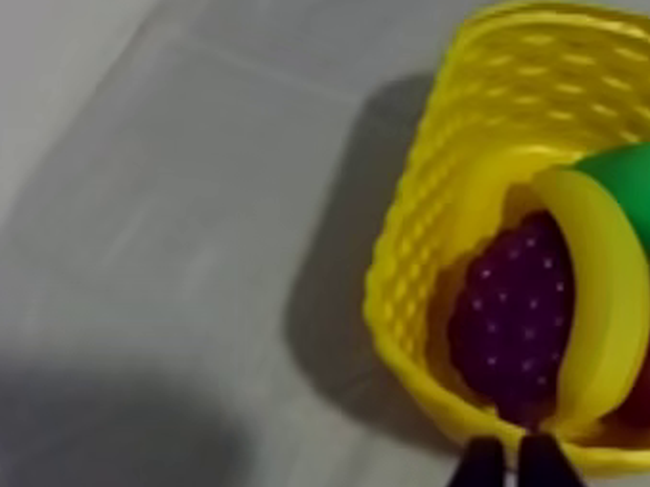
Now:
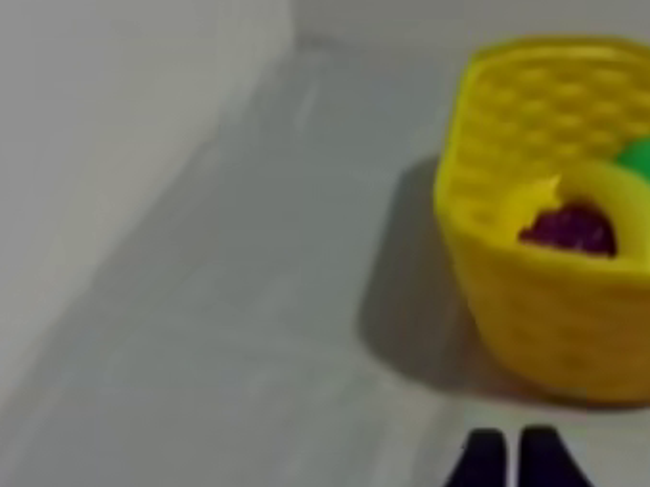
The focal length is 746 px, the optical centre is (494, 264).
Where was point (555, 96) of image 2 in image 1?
[556, 61]
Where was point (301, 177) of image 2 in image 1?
[254, 77]
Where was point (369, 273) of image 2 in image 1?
[311, 240]
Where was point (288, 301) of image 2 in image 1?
[221, 267]
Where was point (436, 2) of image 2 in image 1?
out of view
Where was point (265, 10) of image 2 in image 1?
out of view
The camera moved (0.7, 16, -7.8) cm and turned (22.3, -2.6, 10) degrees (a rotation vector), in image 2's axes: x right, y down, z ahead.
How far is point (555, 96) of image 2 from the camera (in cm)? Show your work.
Match in image 1: (556, 61)
Lens distortion: too large to triangulate
Depth ≈ 51.0 cm
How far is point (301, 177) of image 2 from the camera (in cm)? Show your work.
Match in image 1: (254, 77)
Lens distortion: too large to triangulate
Depth ≈ 57.1 cm
